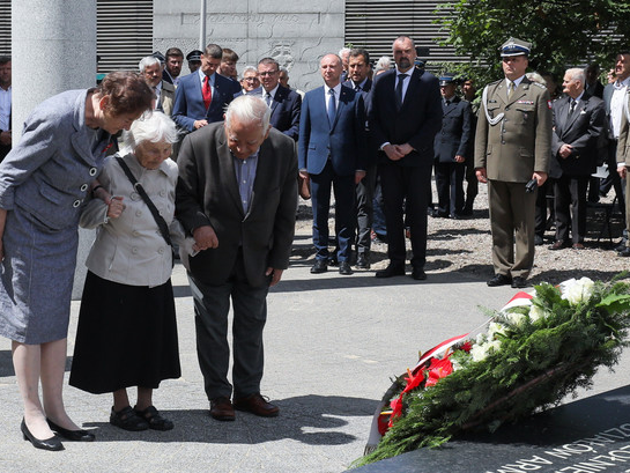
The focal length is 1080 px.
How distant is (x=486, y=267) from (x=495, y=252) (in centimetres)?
100

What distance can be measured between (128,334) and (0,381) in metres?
1.44

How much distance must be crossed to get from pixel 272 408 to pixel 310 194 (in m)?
4.91

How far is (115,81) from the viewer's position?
17.0ft

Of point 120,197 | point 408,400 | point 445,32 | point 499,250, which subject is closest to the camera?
point 408,400

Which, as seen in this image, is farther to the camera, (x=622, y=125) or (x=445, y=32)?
(x=445, y=32)

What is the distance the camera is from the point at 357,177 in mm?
11062

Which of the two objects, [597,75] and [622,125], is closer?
[622,125]

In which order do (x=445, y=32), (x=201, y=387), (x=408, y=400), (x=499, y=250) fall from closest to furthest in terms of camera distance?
(x=408, y=400)
(x=201, y=387)
(x=499, y=250)
(x=445, y=32)

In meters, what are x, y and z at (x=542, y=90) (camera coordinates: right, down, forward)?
(2.17, -1.39, 10.26)

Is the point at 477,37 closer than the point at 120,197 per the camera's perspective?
No

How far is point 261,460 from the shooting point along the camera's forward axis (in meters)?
5.28

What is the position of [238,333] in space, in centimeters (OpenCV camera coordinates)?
(-44, 56, 617)

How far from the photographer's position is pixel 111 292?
562 cm

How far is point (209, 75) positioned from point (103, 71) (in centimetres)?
1628

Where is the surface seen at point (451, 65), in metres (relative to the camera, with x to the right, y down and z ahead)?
(2.07, -2.60, 16.37)

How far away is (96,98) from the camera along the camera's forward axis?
5294 millimetres

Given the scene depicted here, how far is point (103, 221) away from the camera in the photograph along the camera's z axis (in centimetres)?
548

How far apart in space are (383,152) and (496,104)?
1204mm

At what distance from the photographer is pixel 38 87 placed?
882cm

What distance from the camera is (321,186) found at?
11.1 m

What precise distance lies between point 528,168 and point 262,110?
17.0ft

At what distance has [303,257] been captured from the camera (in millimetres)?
12266
